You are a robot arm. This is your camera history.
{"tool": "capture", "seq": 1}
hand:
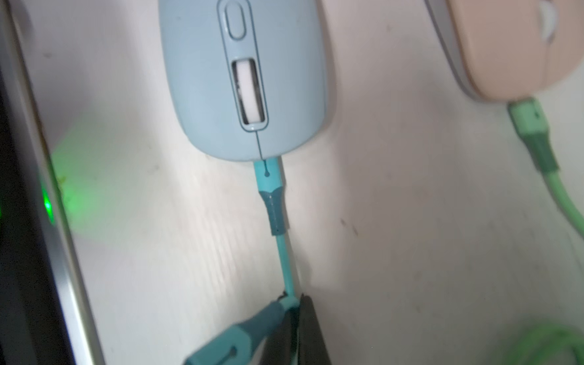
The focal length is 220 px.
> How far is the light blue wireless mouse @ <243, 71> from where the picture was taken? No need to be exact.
8 cm
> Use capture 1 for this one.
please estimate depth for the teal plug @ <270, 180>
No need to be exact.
9 cm
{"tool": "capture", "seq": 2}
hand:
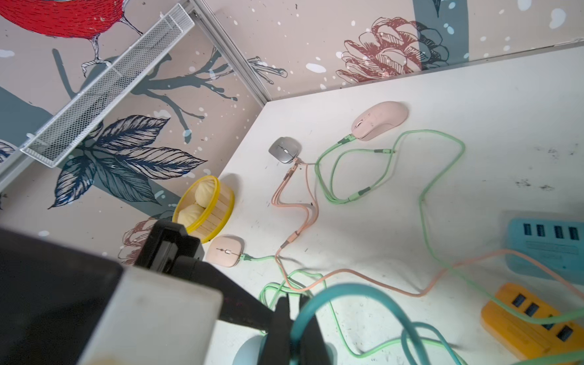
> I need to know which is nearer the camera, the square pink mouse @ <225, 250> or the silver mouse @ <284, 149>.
the square pink mouse
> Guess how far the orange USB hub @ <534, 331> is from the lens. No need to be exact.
20 cm
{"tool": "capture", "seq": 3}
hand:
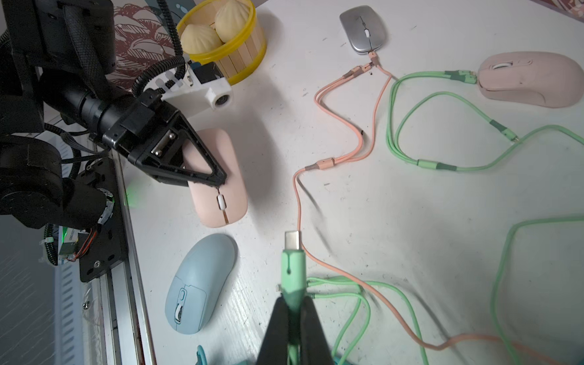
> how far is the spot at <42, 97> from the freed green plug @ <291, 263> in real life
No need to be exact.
30 cm
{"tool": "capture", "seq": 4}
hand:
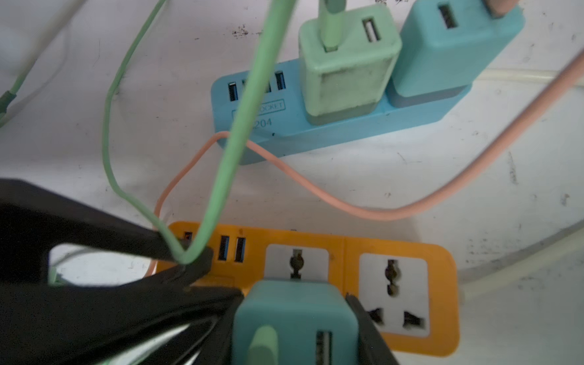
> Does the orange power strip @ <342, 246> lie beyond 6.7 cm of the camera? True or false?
true
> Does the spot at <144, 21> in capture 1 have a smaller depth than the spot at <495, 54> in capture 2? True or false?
true
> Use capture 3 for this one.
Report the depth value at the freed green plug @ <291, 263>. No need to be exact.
9 cm
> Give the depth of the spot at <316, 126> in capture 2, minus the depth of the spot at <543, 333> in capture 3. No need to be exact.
38 cm
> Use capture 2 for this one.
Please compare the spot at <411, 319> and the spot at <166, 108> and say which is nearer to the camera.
the spot at <411, 319>
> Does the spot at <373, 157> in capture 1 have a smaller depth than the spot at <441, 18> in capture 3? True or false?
true
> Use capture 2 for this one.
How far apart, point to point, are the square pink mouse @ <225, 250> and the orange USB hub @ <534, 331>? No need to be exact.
46 cm
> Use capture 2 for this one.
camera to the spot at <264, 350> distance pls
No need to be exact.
7 cm
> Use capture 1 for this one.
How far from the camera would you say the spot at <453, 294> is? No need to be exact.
9 cm
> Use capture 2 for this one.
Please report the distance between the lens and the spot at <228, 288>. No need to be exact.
12 cm
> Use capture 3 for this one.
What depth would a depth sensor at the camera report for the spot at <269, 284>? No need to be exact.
27 cm
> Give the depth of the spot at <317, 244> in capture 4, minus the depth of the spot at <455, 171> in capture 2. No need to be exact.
-22 cm
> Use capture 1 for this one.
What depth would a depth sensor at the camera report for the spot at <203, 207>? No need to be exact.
9 cm
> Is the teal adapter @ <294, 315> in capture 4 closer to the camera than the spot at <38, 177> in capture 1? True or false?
true
